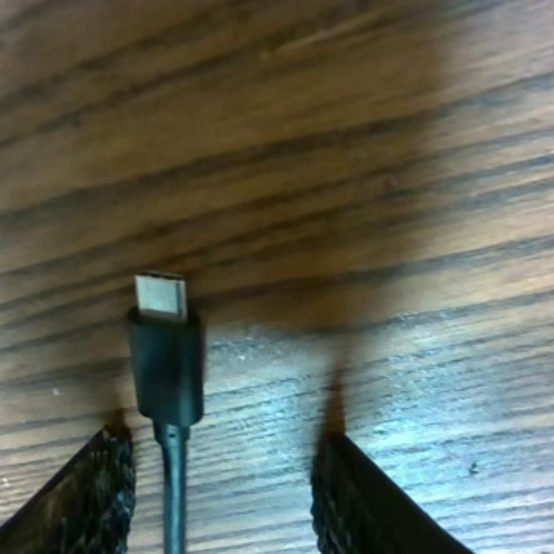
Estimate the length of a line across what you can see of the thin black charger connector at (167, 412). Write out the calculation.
Physical size ≈ 1.0 cm
Opposite edges: (143, 414), (201, 410)
Size in pixels = √((201 − 143)² + (414 − 410)²) = 58 px
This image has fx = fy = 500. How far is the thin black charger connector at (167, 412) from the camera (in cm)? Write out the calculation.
Depth = focal length × physical size ÷ size in pixels = 500 × 1.0 ÷ 58 = 8.6 cm
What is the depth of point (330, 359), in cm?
8.7
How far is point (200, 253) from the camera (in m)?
0.079
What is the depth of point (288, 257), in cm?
7.9
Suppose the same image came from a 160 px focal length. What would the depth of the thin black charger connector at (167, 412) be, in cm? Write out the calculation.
Depth = focal length × physical size ÷ size in pixels = 160 × 1.0 ÷ 58 = 2.8 cm
